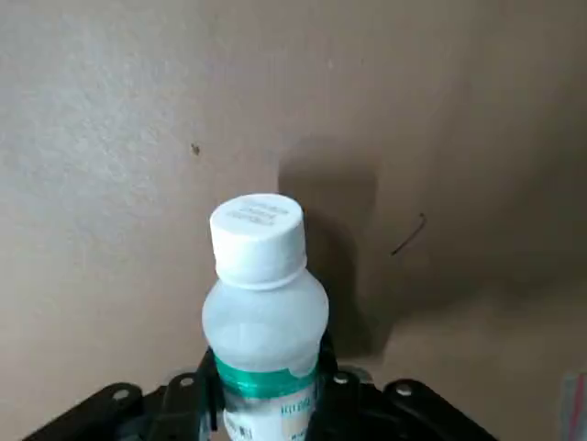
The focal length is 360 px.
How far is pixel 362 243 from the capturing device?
0.455ft

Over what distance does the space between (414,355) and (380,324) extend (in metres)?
0.024

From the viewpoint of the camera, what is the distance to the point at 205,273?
0.518 feet

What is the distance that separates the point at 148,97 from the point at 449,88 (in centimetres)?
10.0

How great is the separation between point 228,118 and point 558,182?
0.112 metres

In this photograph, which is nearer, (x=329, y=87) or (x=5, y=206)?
(x=329, y=87)

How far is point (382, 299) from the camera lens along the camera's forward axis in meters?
0.151

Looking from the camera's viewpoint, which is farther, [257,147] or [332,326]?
[332,326]

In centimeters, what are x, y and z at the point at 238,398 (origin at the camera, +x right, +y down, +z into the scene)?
(-1.9, 6.1, 12.3)

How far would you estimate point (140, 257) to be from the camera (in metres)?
0.159

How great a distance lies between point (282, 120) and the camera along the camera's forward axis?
12.0 centimetres

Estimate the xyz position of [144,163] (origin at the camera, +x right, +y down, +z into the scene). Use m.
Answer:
(-0.058, -0.022, 0.136)

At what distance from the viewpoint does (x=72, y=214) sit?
0.501ft

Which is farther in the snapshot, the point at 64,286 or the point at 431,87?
the point at 64,286

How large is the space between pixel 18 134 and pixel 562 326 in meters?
0.230

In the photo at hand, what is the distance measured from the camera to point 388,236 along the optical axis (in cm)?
13.6

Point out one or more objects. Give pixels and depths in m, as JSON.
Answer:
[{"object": "disinfectant", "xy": [267, 322], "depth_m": 0.114}]

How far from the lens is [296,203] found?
12.3 cm
